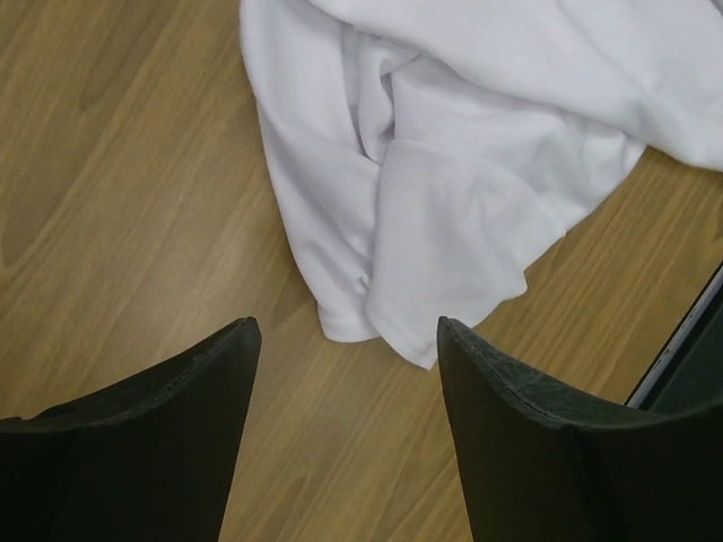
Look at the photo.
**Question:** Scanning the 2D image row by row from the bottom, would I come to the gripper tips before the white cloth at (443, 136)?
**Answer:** Yes.

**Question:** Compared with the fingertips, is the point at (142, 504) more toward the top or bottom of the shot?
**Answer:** The point at (142, 504) is closer to the bottom edge than the fingertips.

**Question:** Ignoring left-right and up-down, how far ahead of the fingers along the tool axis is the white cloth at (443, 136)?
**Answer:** 4.8 inches forward.

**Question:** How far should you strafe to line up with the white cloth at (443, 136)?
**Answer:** Close to 1.9 inches right.

